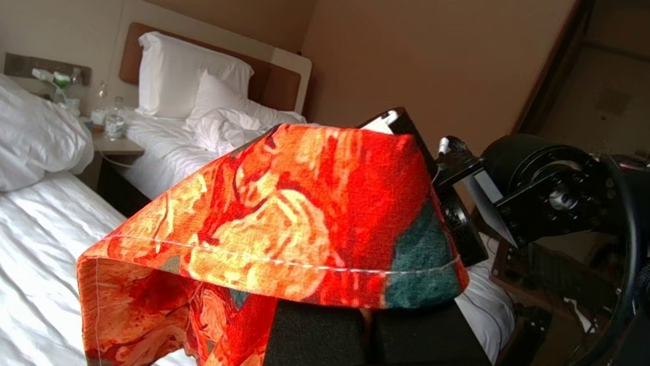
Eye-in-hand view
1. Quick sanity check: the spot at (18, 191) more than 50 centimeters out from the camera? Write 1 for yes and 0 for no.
1
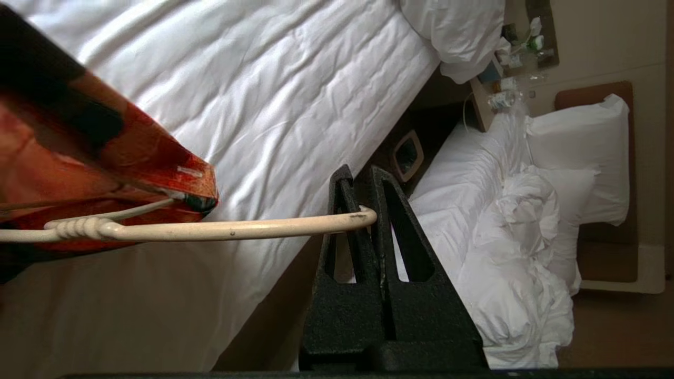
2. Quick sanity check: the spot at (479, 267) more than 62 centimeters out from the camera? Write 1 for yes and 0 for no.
1
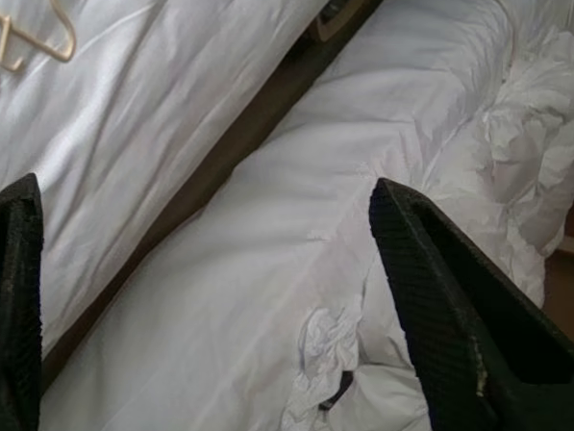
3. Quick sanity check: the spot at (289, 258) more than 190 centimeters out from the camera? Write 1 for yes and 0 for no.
0
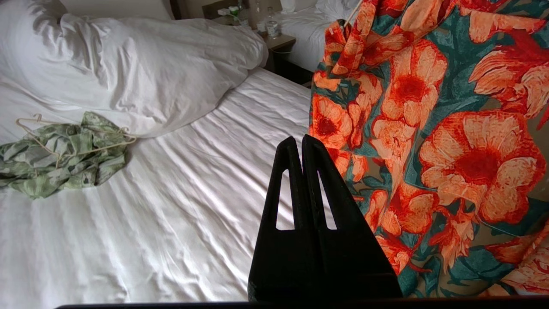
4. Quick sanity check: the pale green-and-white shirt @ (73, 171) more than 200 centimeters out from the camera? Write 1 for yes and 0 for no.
0
